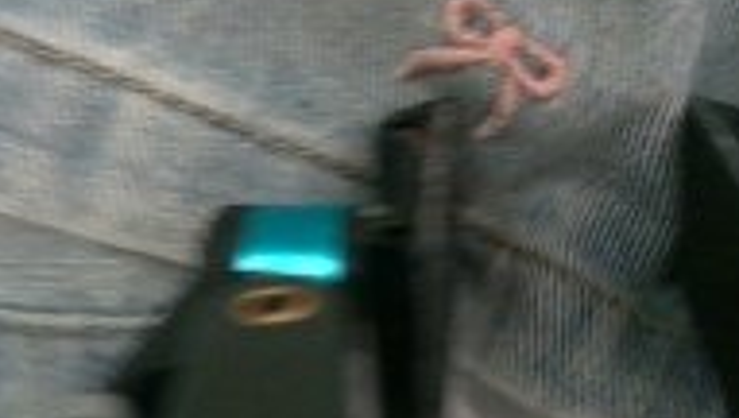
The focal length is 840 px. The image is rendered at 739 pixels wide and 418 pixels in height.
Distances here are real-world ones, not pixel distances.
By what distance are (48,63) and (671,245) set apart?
82 millimetres

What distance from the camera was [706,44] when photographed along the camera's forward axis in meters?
0.102

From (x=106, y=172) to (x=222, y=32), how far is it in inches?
0.89

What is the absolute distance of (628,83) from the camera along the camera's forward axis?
10.0 cm

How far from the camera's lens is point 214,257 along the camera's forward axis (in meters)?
0.086

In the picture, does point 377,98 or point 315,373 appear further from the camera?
point 377,98

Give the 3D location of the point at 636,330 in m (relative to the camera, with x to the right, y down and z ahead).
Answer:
(0.033, 0.015, 0.100)

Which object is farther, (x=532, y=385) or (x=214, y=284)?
(x=532, y=385)

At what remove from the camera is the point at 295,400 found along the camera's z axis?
2.50 inches

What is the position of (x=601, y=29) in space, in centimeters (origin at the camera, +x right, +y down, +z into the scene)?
(2.9, -2.3, 10.2)

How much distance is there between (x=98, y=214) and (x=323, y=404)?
58 mm

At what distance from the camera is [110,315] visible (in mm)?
111

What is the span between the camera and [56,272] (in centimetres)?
11.4

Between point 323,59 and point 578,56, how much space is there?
0.033 m

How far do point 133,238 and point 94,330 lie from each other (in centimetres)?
1.3

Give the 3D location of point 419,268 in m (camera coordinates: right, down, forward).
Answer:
(0.005, 0.006, 0.082)

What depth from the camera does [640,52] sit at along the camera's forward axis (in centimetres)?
10.0

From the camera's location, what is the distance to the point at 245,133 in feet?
0.360

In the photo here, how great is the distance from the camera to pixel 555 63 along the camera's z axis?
10.3 centimetres

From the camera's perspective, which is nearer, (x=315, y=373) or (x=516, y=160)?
(x=315, y=373)
